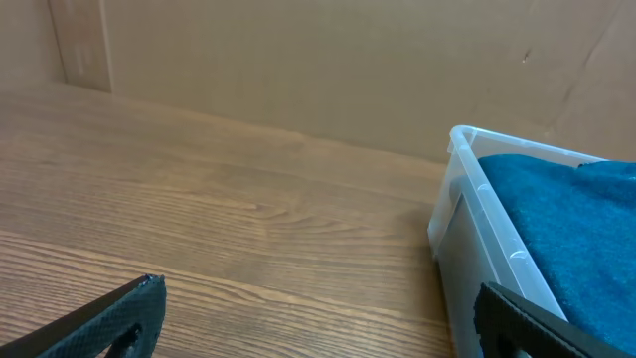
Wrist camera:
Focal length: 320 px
left/right shift for the denim at (566, 219) - Right by 20.1 cm.
the denim at (566, 219) forward distance from tips along the gripper's axis - 14.9 cm.
